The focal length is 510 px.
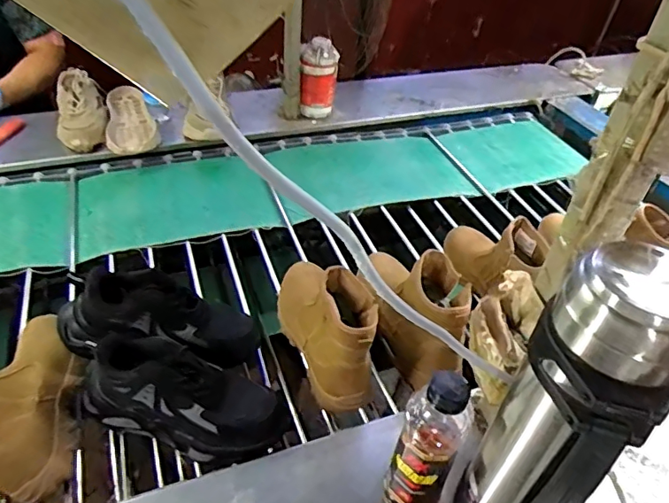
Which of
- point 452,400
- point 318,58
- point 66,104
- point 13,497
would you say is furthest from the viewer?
point 318,58

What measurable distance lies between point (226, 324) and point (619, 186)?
0.532m

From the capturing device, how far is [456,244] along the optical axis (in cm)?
95.7

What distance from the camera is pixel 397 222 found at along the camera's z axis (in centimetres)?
117.2

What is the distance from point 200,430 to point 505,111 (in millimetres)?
1239

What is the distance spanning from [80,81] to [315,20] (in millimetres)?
628

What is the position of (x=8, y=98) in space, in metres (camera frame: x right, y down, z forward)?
(-0.727, -0.341, 1.148)

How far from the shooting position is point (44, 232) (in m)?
0.886

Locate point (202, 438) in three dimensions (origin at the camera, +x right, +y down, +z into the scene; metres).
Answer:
(-0.168, 0.238, 0.655)

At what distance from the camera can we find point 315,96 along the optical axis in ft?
4.090

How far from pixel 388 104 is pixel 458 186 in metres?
0.347

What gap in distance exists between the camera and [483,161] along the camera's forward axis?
1.315 metres

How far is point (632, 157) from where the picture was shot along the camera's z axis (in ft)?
1.388

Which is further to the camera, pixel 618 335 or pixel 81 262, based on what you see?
pixel 81 262

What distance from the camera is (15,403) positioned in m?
0.619

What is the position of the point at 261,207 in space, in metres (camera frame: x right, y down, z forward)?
(-0.153, -0.092, 1.077)

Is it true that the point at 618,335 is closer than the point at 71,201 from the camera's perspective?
Yes

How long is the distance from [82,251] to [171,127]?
1.267 ft

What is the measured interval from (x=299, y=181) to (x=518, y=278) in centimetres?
59.3

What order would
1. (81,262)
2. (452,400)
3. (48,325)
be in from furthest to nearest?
(81,262), (48,325), (452,400)

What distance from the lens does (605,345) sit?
0.389m

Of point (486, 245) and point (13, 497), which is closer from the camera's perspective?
point (13, 497)

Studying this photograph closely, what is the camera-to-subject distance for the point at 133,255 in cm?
93.9
